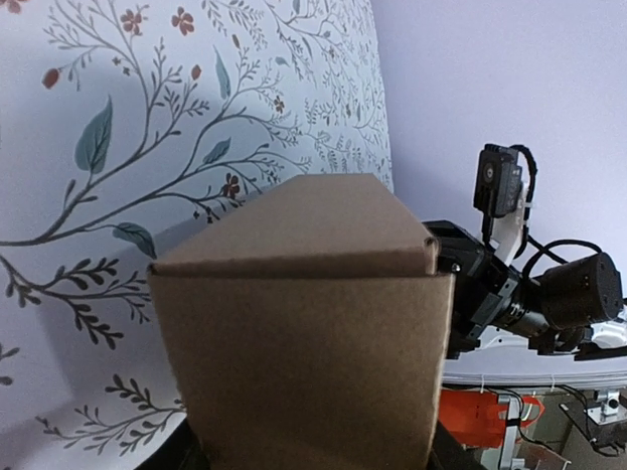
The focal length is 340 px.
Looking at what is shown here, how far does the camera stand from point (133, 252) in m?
0.127

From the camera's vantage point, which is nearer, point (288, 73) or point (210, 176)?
point (210, 176)

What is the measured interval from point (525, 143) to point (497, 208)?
0.483 m

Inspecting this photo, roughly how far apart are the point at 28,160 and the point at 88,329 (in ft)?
0.208

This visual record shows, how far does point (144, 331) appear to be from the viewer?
0.130m

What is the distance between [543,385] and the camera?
648mm

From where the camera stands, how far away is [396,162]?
69.3cm

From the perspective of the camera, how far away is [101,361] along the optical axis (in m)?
0.108

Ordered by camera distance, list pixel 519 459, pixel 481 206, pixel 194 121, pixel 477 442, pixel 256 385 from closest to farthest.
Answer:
1. pixel 256 385
2. pixel 194 121
3. pixel 481 206
4. pixel 519 459
5. pixel 477 442

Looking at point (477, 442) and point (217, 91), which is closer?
point (217, 91)

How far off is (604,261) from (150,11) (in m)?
0.349

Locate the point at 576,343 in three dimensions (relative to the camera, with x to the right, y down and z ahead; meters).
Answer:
(0.278, 0.116, 0.278)

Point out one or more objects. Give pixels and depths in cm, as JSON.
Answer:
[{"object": "cardboard", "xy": [304, 337], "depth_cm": 5.6}]

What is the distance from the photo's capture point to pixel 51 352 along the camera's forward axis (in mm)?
89

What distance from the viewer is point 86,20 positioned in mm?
95

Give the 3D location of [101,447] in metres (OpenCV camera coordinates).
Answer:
(-0.084, 0.084, 0.100)

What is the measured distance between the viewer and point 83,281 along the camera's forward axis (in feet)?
0.341

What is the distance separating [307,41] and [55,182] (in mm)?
270
